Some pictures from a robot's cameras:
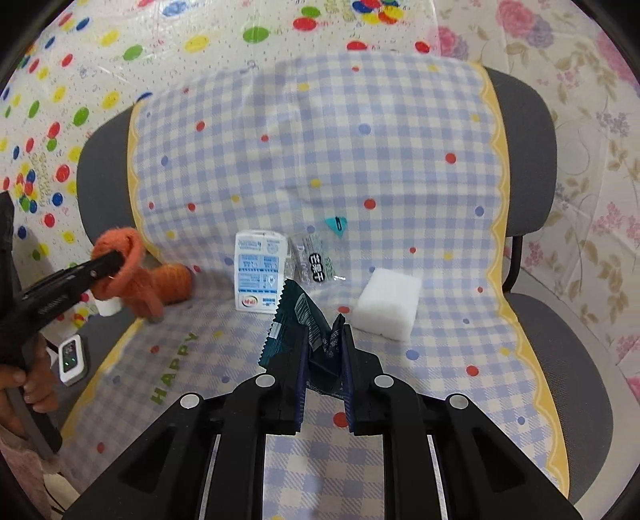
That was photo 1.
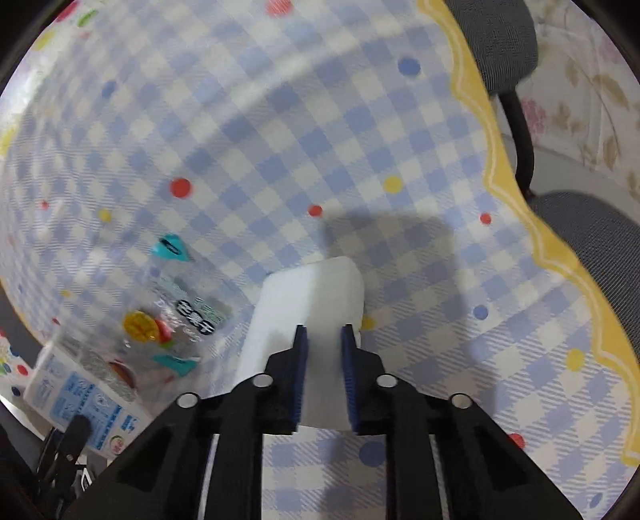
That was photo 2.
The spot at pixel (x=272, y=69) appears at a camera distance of 9.8 cm.
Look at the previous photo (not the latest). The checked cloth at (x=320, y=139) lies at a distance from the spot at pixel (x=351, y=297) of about 21.2 cm.
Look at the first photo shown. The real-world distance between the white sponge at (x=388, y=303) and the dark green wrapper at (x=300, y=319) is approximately 17.7 cm.
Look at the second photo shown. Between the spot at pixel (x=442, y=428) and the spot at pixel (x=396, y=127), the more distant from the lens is the spot at pixel (x=396, y=127).
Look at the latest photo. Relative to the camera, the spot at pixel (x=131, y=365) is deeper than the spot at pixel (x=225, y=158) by 11.6 cm.
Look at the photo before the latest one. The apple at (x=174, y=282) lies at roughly 34.3 cm from the camera.
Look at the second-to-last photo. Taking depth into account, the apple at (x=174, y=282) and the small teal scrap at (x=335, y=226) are 26.6 cm apart.
